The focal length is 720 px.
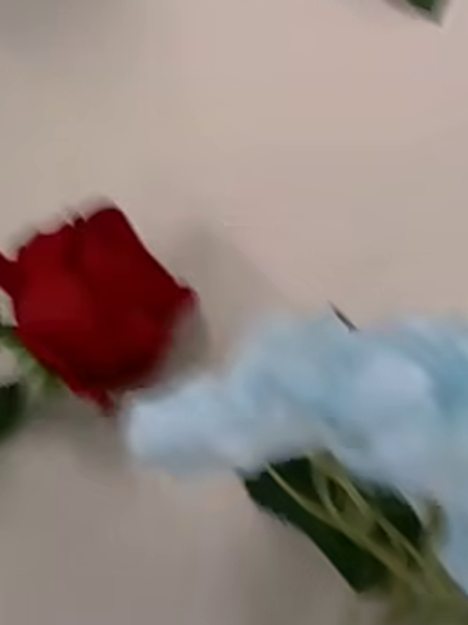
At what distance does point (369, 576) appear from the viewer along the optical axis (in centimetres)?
21.8

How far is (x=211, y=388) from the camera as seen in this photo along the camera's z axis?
19.7 cm

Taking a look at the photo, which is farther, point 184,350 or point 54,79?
point 54,79

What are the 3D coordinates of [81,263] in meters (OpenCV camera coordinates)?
(-0.059, -0.019, 0.284)

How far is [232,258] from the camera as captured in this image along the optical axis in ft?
1.083

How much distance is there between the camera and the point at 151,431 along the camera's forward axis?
0.199m

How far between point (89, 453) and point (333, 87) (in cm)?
20.5

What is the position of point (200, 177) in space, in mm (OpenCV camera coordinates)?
(-16, -67, 356)

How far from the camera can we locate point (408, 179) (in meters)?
0.311

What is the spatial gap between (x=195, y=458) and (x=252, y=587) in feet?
0.319

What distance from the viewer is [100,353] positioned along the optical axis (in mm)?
289

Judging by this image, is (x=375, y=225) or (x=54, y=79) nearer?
(x=375, y=225)

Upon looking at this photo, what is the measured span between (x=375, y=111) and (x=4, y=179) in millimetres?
211

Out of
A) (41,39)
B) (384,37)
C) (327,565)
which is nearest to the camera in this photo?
(327,565)

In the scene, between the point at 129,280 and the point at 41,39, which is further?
the point at 41,39

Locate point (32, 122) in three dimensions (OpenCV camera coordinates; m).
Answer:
(-0.117, -0.111, 0.420)

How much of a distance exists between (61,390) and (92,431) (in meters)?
0.028

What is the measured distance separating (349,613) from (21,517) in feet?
0.495

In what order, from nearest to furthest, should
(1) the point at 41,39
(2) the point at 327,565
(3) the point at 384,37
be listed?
(2) the point at 327,565, (3) the point at 384,37, (1) the point at 41,39

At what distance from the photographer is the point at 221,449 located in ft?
0.627

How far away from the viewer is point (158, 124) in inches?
14.98

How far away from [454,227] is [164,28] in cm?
21.3

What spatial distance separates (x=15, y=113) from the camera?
0.428 meters
